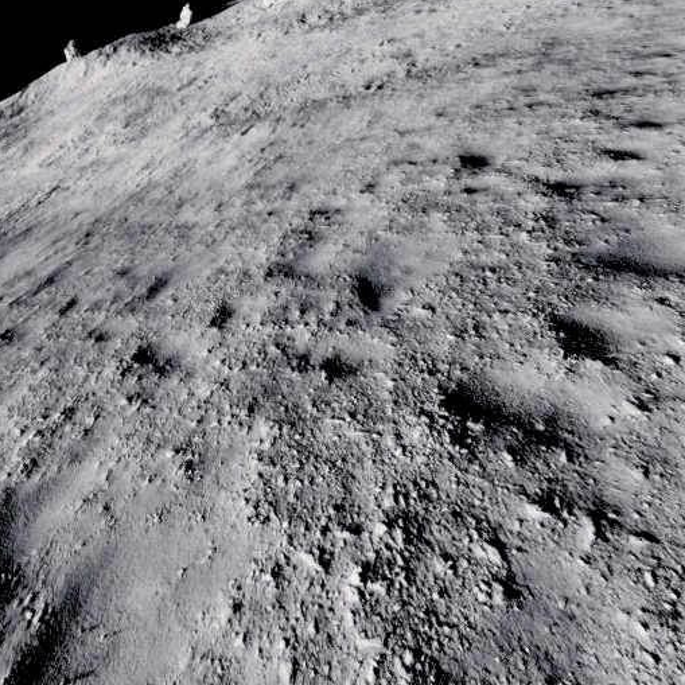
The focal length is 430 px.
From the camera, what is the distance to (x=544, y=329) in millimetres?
3461

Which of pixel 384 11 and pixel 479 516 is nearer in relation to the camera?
pixel 479 516

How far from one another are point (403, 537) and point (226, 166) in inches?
561

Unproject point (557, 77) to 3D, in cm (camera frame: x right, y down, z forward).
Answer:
(495, -606, 977)

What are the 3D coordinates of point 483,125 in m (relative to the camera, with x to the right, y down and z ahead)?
(2.93, -4.45, 8.83)

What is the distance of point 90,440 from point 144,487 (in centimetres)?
119

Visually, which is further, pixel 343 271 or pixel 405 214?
pixel 405 214

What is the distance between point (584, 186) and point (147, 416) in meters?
5.81

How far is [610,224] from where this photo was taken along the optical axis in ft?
14.7

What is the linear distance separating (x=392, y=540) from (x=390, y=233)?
15.0 ft

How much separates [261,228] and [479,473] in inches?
267

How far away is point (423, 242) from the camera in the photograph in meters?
5.52

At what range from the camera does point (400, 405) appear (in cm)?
327

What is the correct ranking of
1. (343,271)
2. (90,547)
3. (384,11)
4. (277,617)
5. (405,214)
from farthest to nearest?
1. (384,11)
2. (405,214)
3. (343,271)
4. (90,547)
5. (277,617)

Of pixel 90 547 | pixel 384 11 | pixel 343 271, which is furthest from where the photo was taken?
pixel 384 11

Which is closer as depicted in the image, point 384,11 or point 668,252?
point 668,252

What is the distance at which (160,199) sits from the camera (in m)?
13.4

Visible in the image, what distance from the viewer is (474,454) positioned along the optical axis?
2708 millimetres

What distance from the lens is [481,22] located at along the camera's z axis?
59.0ft

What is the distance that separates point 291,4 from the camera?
4575cm

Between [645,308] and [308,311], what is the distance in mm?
3235

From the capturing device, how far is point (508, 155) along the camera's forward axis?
280 inches

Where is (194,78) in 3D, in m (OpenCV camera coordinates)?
(-11.92, -21.39, 36.08)
